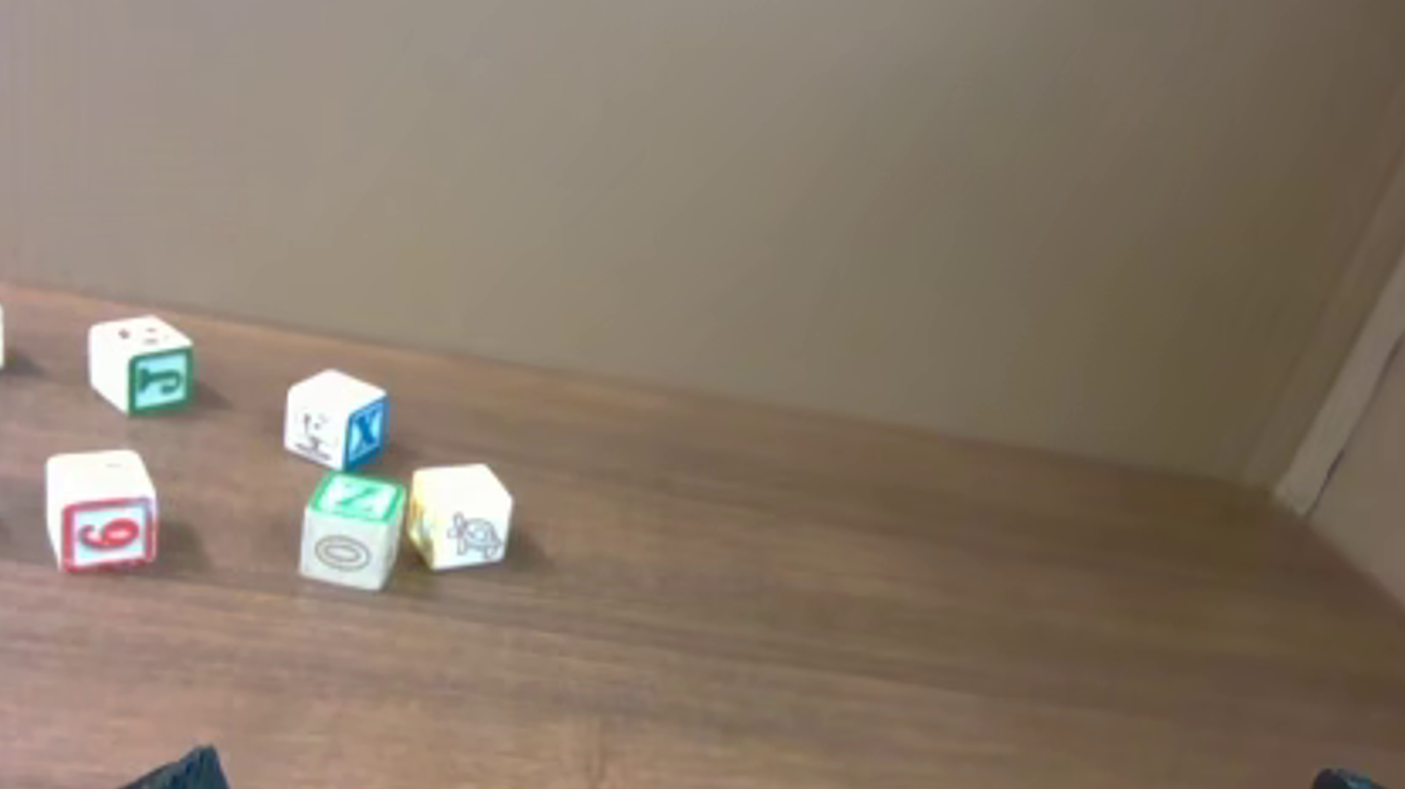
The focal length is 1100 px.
Is the green-faced cube at pixel (357, 506)'s width under 7 cm?
Yes
